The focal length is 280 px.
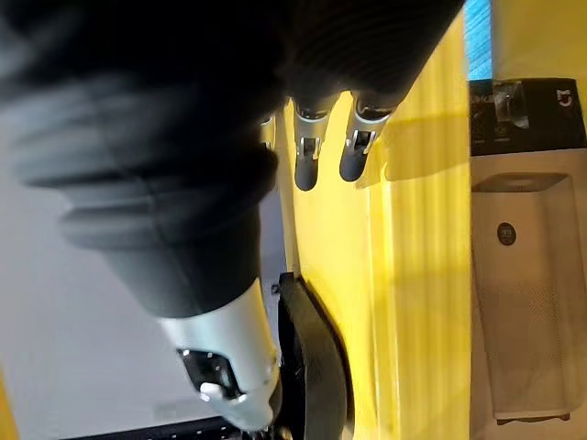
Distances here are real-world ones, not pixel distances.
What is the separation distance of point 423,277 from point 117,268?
0.616 feet

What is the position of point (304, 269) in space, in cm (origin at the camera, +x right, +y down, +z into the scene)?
(3.4, 6.6, 47.2)

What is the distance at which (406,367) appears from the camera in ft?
0.671

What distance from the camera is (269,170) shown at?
0.071 metres

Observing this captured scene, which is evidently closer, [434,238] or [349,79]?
[349,79]

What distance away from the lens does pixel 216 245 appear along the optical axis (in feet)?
0.234

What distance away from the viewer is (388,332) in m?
0.204

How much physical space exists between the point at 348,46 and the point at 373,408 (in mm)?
260

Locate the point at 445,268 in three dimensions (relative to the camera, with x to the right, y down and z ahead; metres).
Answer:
(0.112, 0.026, 0.194)

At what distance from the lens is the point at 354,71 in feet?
0.235

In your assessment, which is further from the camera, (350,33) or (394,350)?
(394,350)

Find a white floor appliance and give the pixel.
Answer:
[527, 293]

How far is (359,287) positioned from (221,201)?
0.187 metres

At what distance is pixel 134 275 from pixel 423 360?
0.210 metres

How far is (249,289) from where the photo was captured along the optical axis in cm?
8.9

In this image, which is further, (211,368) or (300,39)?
(211,368)

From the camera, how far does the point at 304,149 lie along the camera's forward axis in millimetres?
155

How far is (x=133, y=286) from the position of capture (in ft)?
0.261
